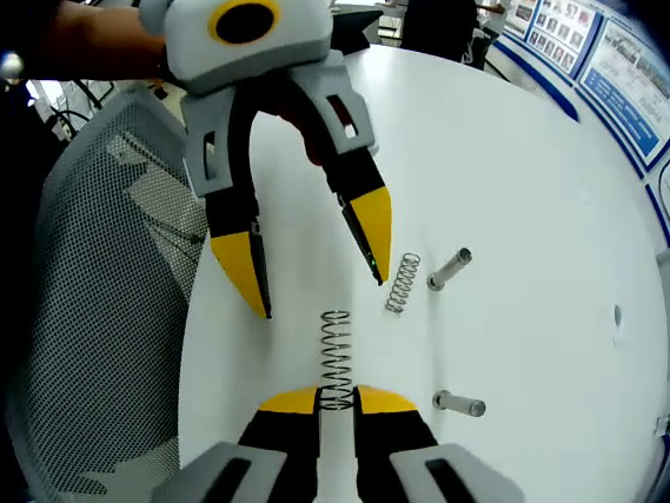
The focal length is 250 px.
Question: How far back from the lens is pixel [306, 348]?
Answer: roughly 183mm

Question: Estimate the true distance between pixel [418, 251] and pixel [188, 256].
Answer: roughly 236mm

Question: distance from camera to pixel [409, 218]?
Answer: roughly 237mm

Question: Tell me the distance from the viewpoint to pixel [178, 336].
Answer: roughly 209mm

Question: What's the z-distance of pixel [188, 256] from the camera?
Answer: roughly 237mm

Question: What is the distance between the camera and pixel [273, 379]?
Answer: roughly 171mm

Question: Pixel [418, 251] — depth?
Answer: roughly 221mm

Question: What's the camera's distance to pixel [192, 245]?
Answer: roughly 242mm

